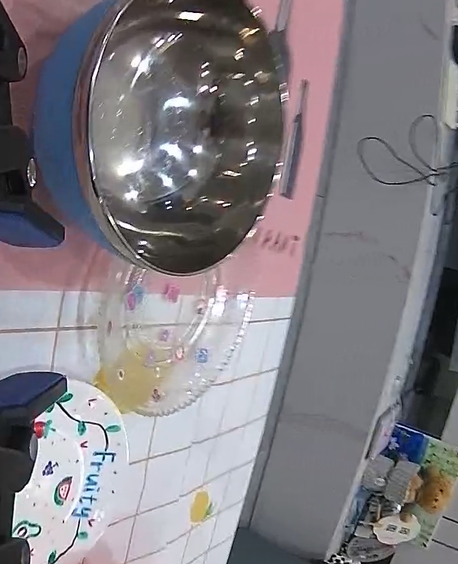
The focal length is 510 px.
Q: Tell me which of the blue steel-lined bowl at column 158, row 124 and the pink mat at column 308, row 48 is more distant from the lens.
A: pink mat
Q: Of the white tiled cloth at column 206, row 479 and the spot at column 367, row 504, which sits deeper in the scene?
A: spot at column 367, row 504
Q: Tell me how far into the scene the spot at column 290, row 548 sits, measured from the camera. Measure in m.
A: 1.50
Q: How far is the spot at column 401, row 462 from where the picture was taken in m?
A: 1.47
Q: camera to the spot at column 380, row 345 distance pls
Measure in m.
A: 1.36
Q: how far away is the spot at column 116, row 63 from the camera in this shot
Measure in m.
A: 0.19
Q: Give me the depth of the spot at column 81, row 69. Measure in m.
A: 0.15
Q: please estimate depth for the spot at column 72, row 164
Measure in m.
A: 0.17
